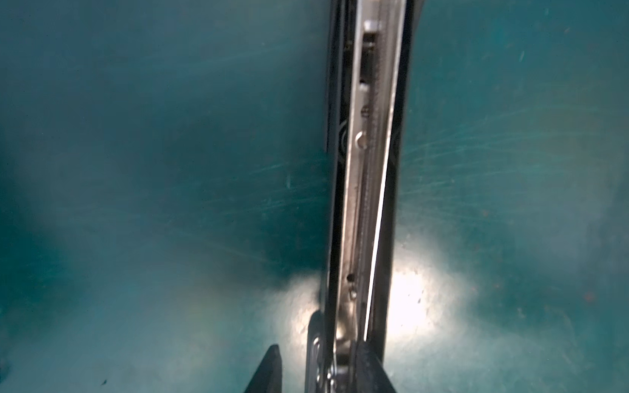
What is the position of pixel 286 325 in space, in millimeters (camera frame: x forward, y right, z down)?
(122, -13, 58)

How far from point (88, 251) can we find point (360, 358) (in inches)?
4.96

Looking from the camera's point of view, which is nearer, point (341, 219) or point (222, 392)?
point (341, 219)

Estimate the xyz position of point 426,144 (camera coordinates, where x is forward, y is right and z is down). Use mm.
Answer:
(105, 47, -20)

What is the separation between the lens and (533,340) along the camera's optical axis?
0.121m

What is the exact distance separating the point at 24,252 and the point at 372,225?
0.157 meters

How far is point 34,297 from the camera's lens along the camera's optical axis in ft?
0.399

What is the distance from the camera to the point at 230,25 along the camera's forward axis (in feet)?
0.324

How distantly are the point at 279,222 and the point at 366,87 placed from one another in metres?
0.062

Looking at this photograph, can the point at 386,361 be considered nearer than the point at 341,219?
No

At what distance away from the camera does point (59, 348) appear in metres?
0.127

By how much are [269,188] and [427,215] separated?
0.070 meters

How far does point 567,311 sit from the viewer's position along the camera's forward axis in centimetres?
11.7

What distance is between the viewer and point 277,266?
116 mm

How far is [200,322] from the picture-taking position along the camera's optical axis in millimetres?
122

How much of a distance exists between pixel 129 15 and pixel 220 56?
3.6cm

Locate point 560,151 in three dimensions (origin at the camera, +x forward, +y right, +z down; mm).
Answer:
(104, 103, -18)

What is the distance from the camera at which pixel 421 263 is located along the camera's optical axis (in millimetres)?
115

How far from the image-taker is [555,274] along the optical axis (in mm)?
114

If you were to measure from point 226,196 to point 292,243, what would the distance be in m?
0.035
